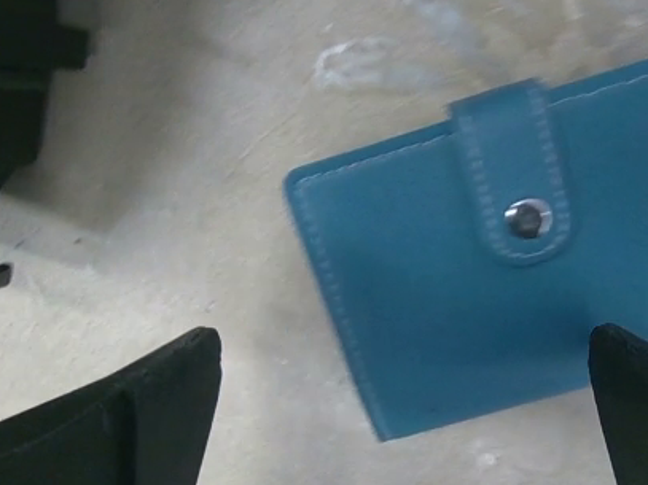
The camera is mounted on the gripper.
Find the distance between the blue card holder at x=524, y=263 and the camera.
1. 142 millimetres
2. 37 millimetres
3. 72 millimetres
1
Say which is nearer to the lens: pixel x=495, y=53 or pixel x=148, y=374.
1. pixel x=495, y=53
2. pixel x=148, y=374
2
From this vantage point, how far off is pixel x=433, y=259?
1. 284 millimetres
2. 146 millimetres
2
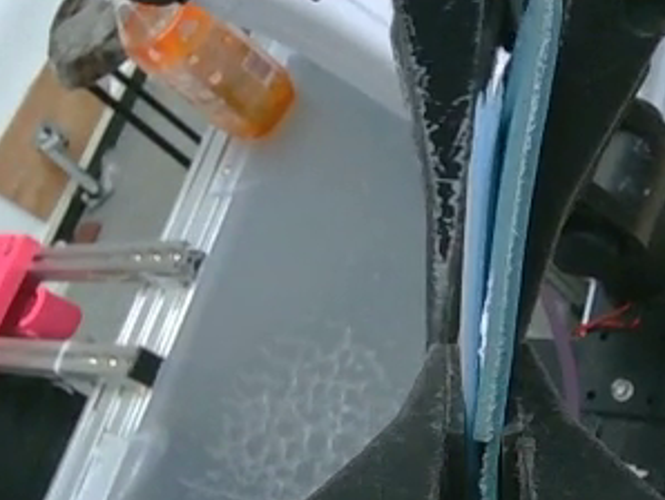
Find the distance between pixel x=30, y=496 and the camera.
1. 530 millimetres
2. 2021 millimetres
3. 1035 millimetres
4. 3947 millimetres
3
Say which is nearer to the lens: pixel x=389, y=489 or the holder at x=516, y=186.
1. the holder at x=516, y=186
2. pixel x=389, y=489
2
From this vantage point, how far off is pixel x=643, y=148?
1. 932 millimetres
2. 442 millimetres
2
